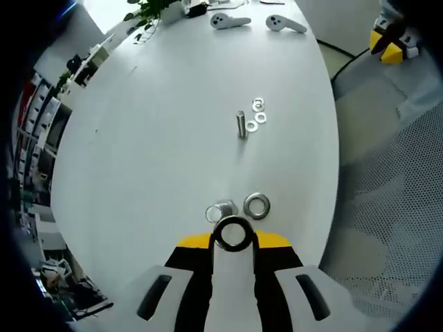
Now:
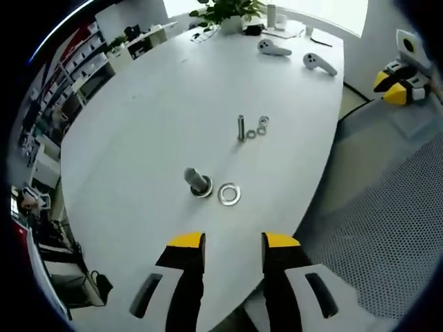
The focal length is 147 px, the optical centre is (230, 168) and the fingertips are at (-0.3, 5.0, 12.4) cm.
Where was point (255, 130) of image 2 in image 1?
[254, 120]
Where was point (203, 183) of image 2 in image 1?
[225, 207]
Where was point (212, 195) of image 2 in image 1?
[239, 213]
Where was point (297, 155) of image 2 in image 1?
[308, 133]
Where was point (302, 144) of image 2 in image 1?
[308, 118]
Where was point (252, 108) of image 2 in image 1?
[239, 95]
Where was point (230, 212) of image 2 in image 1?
[264, 225]
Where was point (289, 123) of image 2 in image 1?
[285, 99]
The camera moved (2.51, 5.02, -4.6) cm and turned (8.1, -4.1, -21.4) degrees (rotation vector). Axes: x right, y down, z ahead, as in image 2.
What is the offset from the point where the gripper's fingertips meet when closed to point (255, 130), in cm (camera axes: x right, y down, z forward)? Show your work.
In image 1: (254, 120)
Lens distortion: small
With the camera's turn undone = (254, 120) rotated by (-8.1, 4.1, 21.4) degrees = (276, 155)
Disparity in y = 155 - 130 = 25 px
Pixels from centre = 155 - 168 = -13 px
Depth = (focal length · move down - pixels from centre · move ahead) / disparity = (147 · 5.02 - (-13) · (-4.6)) / 25 = (737.94 - 59.8) / 25 = 678.14 / 25 = 27.1 cm
Right of the camera ≈ 4.7 cm
Down from the camera ≈ -7.3 cm
From the fingertips = (right, down, depth) - fingertips = (4.7, -7.3, 27.1) - (-0.3, 5.0, 12.4) = (5.0, -12.3, 14.7) cm
Between the fingers? no
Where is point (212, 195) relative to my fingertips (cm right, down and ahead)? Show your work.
In image 1: (239, 213)
Lens distortion: small
With the camera's turn undone = (239, 213) rotated by (-8.1, 4.1, 21.4) degrees = (228, 239)
Disparity in y = 239 - 195 = 44 px
Pixels from centre = 239 - 168 = 71 px
Depth = (focal length · move down - pixels from centre · move ahead) / disparity = (147 · 5.02 - 71 · (-4.6)) / 44 = (737.94 - (-326.6)) / 44 = 1064.54 / 44 = 24.2 cm
Right of the camera = (x - centre x) · depth / focal length = (212 - 230) · 24.2 / 147 = -3.0 cm
Down from the camera = (y - centre y) · depth / focal length = (195 - 168) · 24.2 / 147 = 4.4 cm
From the fingertips = (right, down, depth) - fingertips = (-3.0, 4.4, 24.2) - (-0.3, 5.0, 12.4) = (-2.7, -0.6, 11.8) cm
Between the fingers? no
